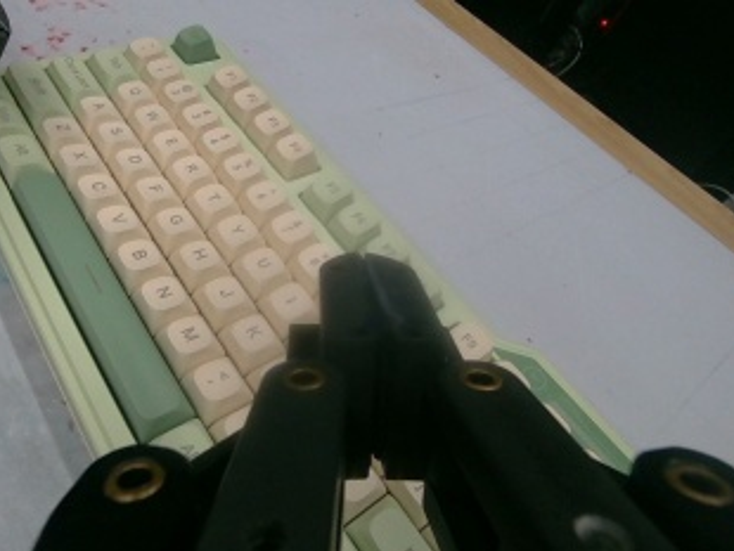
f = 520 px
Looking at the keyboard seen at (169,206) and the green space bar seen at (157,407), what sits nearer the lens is the green space bar.
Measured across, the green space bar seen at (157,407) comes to 1.7 centimeters.
